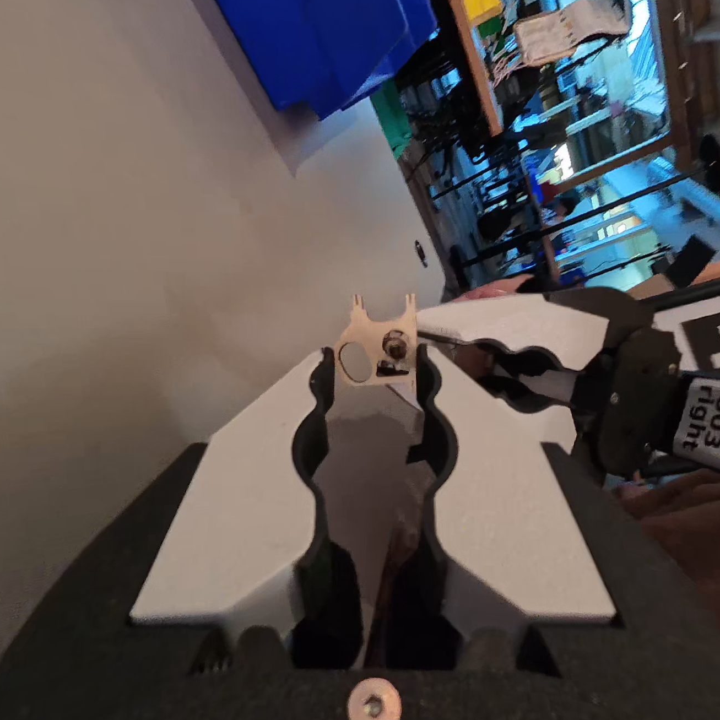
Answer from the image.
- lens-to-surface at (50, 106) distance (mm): 173
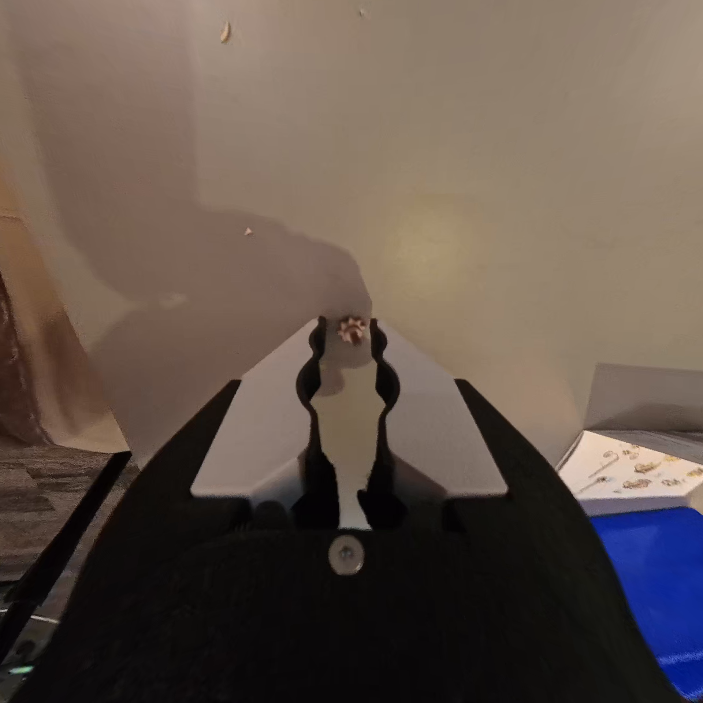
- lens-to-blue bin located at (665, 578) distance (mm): 248
